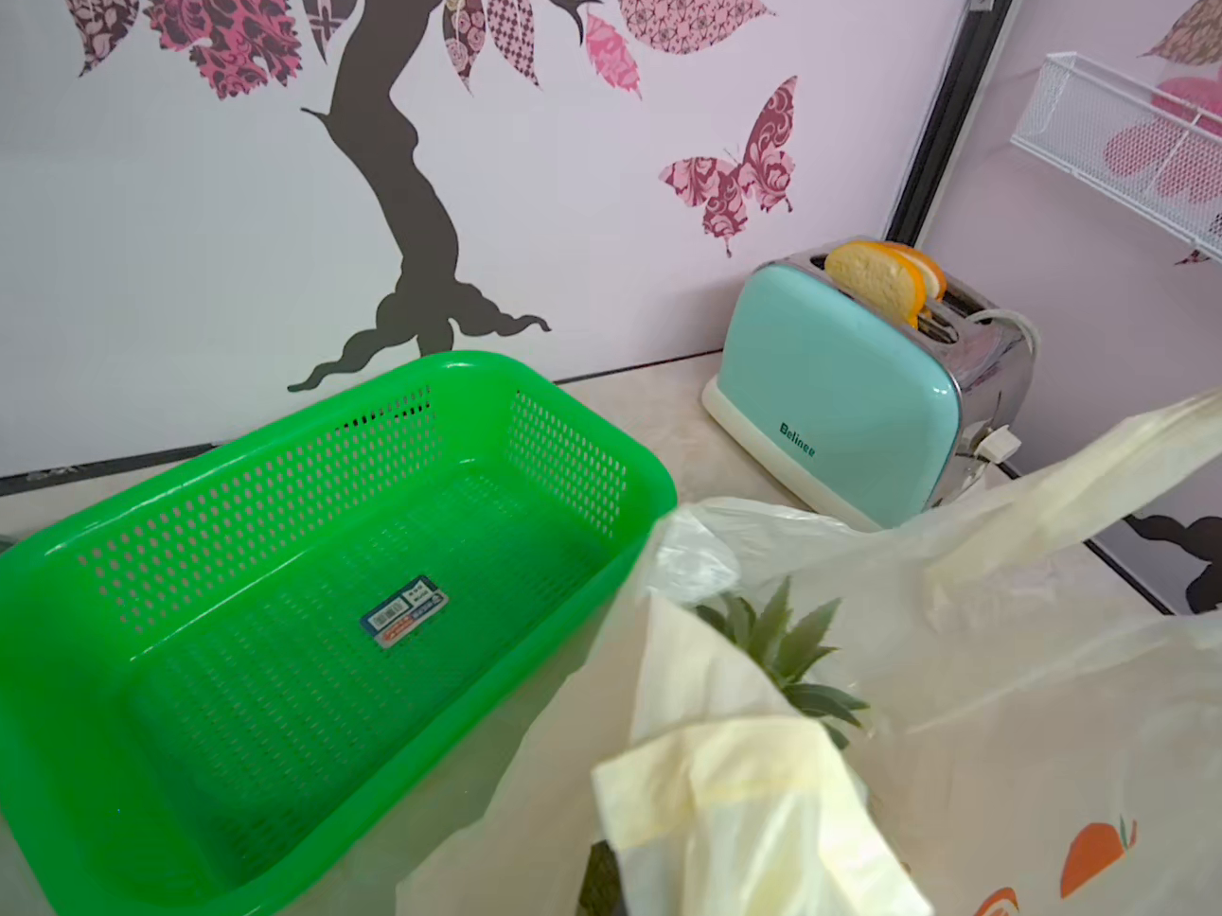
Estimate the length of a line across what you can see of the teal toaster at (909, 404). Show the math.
True span ≈ 27.6 cm
Edges: (727, 336), (1013, 444)
Span in pixels = √((1013 − 727)² + (444 − 336)²) = 306 px
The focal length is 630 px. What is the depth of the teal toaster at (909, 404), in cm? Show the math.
Depth = focal length × true span / span in pixels = 630 × 27.6 / 306 = 56.8 cm
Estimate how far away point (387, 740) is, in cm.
40.5
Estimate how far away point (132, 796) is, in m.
0.340
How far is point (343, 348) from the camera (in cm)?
59.8
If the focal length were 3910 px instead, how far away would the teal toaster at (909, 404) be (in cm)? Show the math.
Depth = focal length × true span / span in pixels = 3910 × 27.6 / 306 = 352.7 cm
